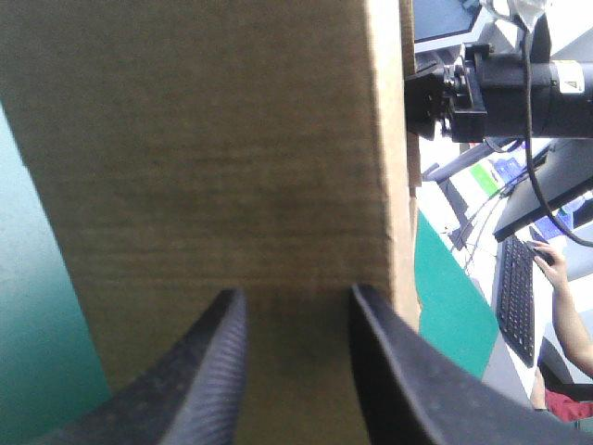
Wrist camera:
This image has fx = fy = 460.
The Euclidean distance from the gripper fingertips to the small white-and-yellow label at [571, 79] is 33 cm.
